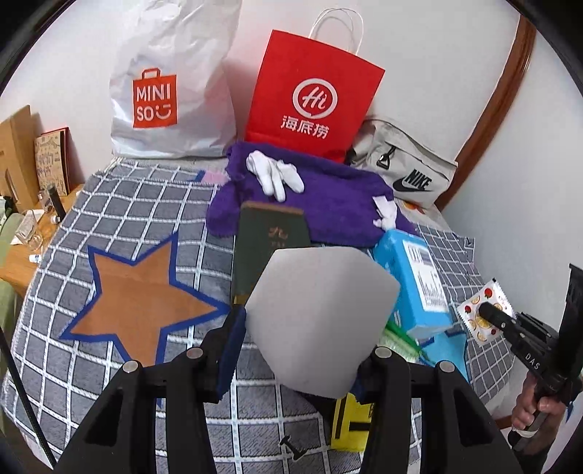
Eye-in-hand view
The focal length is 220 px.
Operator: distance from camera to the spot at (191, 131)? No need to be exact.
Robot: Approximately 12 inches.
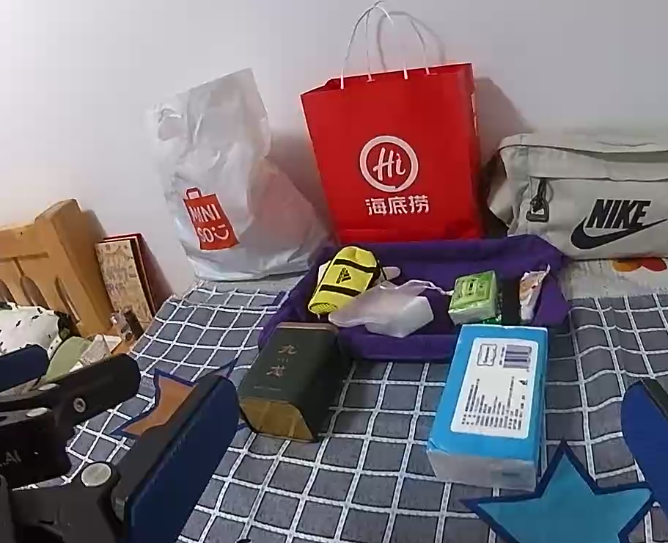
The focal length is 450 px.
Operator: distance from camera to the spot at (116, 234)? No need to be exact.
Robot: Approximately 42 inches.
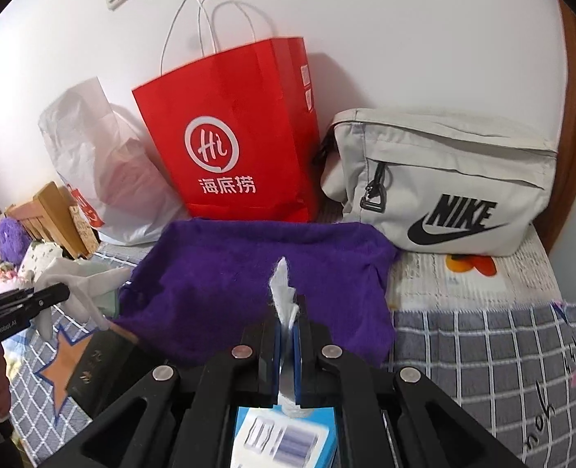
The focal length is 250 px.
Operator: distance from camera to the spot at (434, 249)? No need to be exact.
Robot: Approximately 12 inches.
